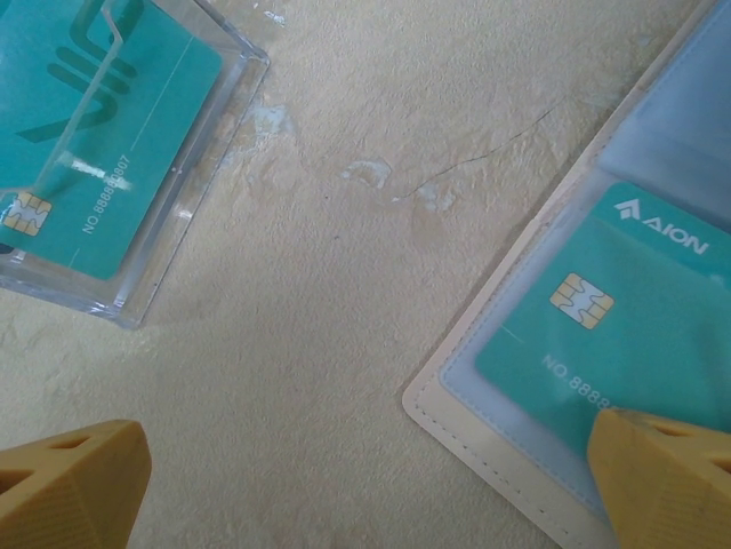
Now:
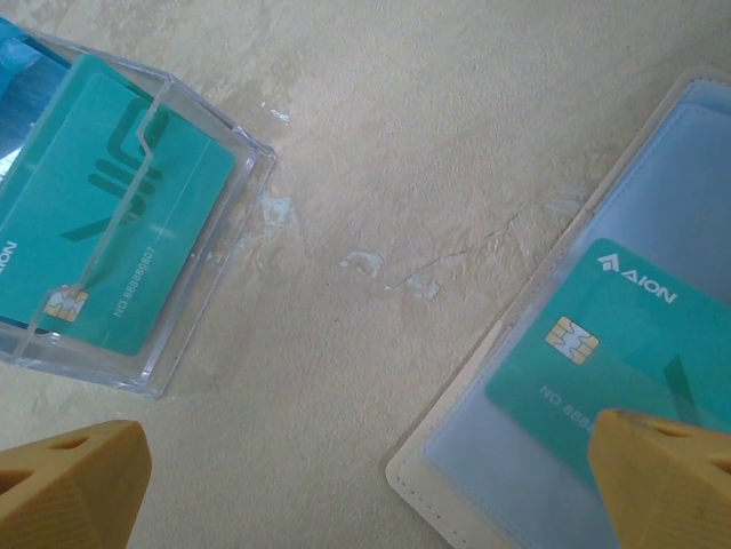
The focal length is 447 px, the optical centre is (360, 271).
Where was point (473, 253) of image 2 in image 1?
[496, 157]
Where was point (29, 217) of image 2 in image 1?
out of view
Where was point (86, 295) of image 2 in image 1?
[49, 206]
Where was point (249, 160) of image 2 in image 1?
[238, 65]
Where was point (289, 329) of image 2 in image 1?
[282, 249]
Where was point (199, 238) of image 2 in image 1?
[181, 151]
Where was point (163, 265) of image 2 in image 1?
[140, 179]
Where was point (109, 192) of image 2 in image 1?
[73, 87]
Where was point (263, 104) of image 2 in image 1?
[255, 5]
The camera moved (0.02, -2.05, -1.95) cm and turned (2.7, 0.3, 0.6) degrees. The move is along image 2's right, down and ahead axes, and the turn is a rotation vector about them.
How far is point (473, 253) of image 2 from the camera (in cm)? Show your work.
Same point in image 1: (496, 157)
Lens distortion: small
Corrected for the turn = (496, 157) rotated by (-2.7, -0.3, -0.6) degrees = (491, 178)
Parallax in y = 178 - 253 = -75 px
Pixels from centre = 178 - 271 = -93 px
Depth = (focal length × move down - pixels from centre × move ahead) / parallax = (447 × (-2.05) - (-93) × (-1.95)) / (-75) = (-916.35 - 181.35) / (-75) = -1097.7 / (-75) = 14.6 cm
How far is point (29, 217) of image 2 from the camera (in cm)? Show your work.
Same point in image 1: out of view, so can't triangulate
Depth by eye ≈ 14.3 cm
